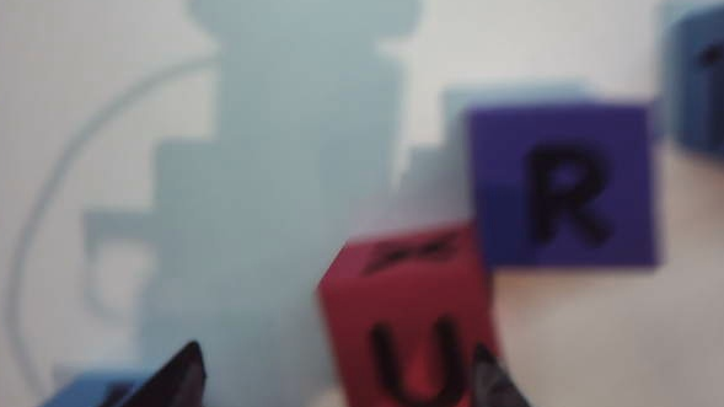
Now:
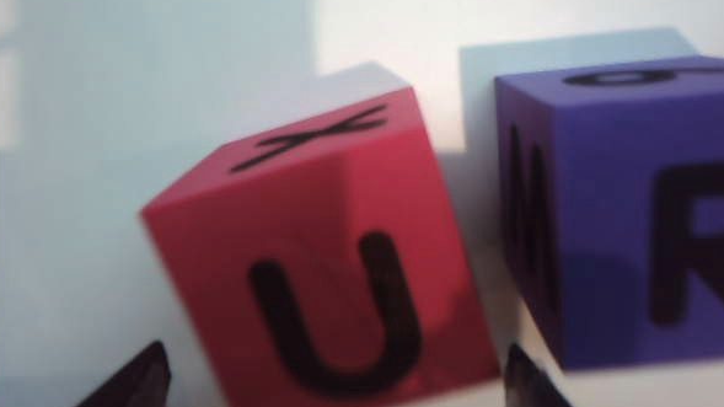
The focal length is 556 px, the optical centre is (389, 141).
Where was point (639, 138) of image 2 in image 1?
[533, 124]
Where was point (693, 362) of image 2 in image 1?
[585, 266]
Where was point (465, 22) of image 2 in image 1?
[453, 66]
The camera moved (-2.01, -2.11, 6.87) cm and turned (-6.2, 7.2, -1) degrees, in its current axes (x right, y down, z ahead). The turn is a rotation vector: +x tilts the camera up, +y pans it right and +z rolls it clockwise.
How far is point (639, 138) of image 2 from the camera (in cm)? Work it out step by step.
Match in image 1: (533, 124)
Lens distortion: small
With the camera's turn undone = (533, 124) rotated by (6.2, -7.2, 1) degrees = (462, 66)
Disparity in x = 462 − 639 = -177 px
Pixels from centre = 462 − 389 = 73 px
Depth = (focal length × move right − pixels from centre × move ahead) ÷ disparity = (556 × (-2.01) − 73 × 6.87) ÷ (-177) = (-1117.56 − 501.51) ÷ (-177) = -1619.07 ÷ (-177) = 9.1 cm
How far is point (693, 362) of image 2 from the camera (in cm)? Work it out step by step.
Match in image 1: (585, 266)
Lens distortion: small
With the camera's turn undone = (585, 266) rotated by (6.2, -7.2, 1) degrees = (505, 203)
Disparity in x = 505 − 693 = -188 px
Pixels from centre = 505 − 389 = 116 px
Depth = (focal length × move right − pixels from centre × move ahead) ÷ disparity = (556 × (-2.01) − 116 × 6.87) ÷ (-188) = (-1117.56 − 796.92) ÷ (-188) = -1914.48 ÷ (-188) = 10.2 cm
